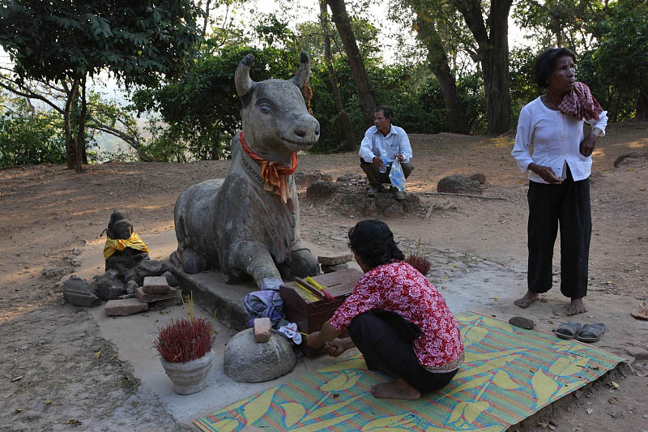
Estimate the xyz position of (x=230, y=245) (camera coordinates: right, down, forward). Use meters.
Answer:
(-0.75, 0.24, 4.14)

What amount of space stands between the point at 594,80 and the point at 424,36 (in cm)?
588

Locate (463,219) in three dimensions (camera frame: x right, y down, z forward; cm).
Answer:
(214, 5, 788)

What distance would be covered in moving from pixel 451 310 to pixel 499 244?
2.47m

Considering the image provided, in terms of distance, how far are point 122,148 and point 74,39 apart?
1009cm

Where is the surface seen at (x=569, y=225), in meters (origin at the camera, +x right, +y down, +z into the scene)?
(1.91, 0.08, 4.00)

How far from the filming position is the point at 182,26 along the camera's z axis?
30.1 ft

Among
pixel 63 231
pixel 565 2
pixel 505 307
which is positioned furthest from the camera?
pixel 565 2

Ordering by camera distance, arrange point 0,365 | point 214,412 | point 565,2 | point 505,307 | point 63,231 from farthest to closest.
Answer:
1. point 565,2
2. point 63,231
3. point 505,307
4. point 0,365
5. point 214,412

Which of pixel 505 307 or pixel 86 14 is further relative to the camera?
pixel 86 14

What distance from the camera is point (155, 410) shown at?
2910mm

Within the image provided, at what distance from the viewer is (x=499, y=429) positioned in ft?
8.41

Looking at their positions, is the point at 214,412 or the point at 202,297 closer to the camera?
the point at 214,412

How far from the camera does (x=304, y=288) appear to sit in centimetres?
354

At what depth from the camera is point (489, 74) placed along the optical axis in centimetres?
1608

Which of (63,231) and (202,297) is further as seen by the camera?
(63,231)

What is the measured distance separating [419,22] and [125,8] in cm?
767

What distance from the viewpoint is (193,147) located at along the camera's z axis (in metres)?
16.6

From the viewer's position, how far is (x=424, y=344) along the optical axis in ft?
9.10

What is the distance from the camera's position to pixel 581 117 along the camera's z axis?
3.87 metres

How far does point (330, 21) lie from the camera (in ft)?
49.8

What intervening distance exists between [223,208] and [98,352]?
55.5 inches

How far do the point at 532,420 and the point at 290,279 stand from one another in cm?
231
